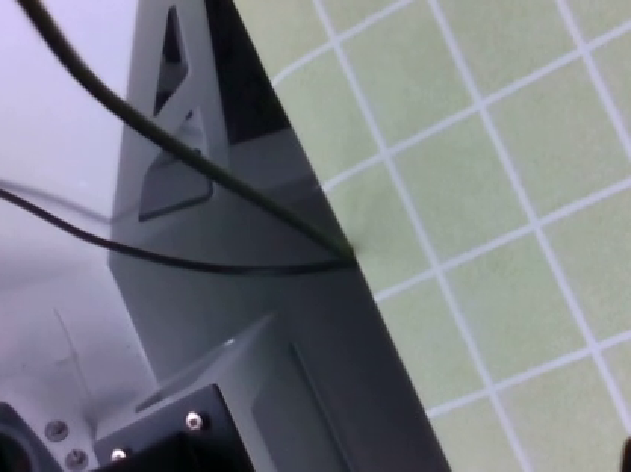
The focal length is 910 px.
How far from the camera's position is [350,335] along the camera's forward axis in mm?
673

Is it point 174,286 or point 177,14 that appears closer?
point 177,14

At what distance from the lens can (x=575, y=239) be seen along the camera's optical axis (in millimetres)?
317

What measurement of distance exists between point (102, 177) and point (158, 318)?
98 millimetres

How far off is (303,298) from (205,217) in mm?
104

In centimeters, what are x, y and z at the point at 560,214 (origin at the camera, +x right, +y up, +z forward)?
(8.6, 0.8, 31.8)

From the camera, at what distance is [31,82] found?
0.460 metres

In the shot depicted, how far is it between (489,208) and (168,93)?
0.748ft

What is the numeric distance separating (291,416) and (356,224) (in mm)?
180

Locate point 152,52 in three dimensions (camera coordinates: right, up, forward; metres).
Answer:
(-0.078, 0.088, 0.440)

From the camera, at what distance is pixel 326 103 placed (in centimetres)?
34.9

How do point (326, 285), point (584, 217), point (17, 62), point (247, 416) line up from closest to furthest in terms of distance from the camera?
point (584, 217), point (247, 416), point (17, 62), point (326, 285)

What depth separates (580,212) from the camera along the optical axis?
12.43 inches

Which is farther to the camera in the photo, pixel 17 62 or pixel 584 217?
pixel 17 62

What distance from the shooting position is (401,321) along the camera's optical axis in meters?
0.344

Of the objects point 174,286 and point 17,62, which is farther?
point 174,286

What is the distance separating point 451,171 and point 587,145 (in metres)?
0.049

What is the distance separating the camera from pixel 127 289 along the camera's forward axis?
0.523m

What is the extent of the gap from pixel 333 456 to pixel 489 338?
0.273m

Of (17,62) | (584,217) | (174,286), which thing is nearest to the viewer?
(584,217)

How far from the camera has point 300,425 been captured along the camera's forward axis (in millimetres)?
512

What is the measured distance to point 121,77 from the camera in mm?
436

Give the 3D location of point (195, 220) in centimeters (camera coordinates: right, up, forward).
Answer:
(-7.6, 1.0, 58.2)
